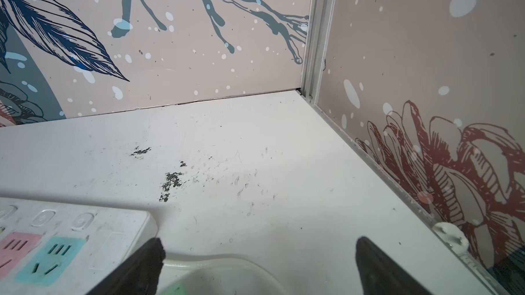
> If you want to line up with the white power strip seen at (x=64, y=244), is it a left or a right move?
left
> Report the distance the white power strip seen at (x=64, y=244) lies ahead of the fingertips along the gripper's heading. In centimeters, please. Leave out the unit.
5
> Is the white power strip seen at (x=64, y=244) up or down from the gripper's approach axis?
down
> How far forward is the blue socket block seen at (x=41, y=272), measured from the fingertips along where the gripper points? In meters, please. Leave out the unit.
0.03
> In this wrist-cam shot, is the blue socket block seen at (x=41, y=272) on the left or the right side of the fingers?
left
